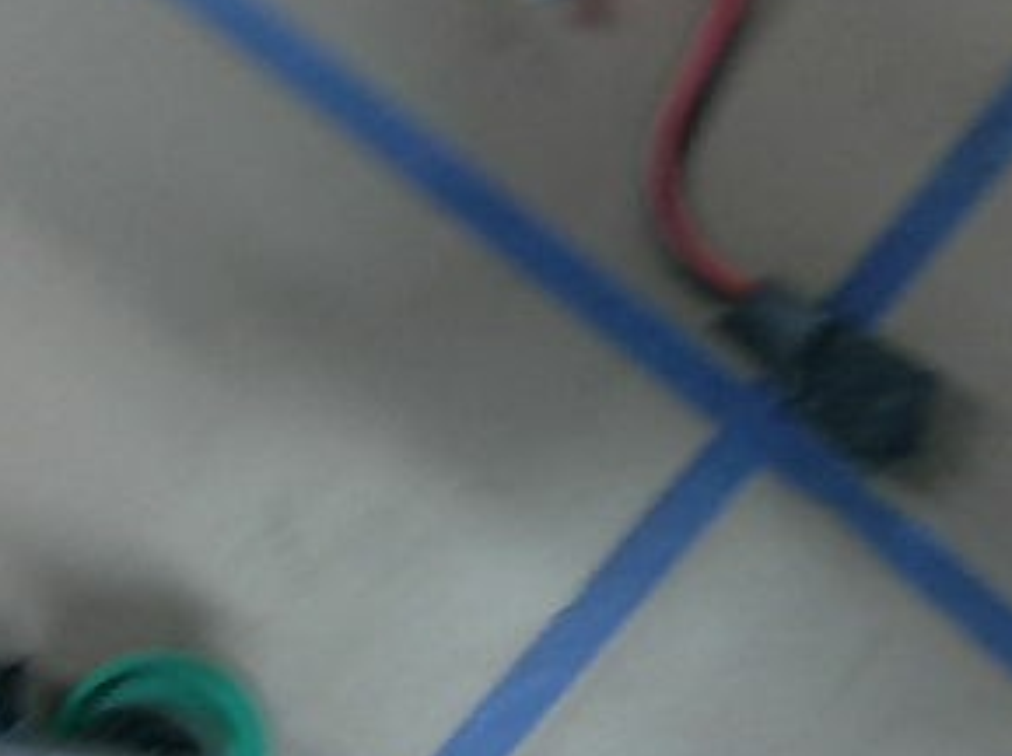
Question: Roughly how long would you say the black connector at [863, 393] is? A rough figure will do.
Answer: 4 centimeters.

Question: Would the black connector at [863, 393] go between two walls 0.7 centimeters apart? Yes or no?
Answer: No.

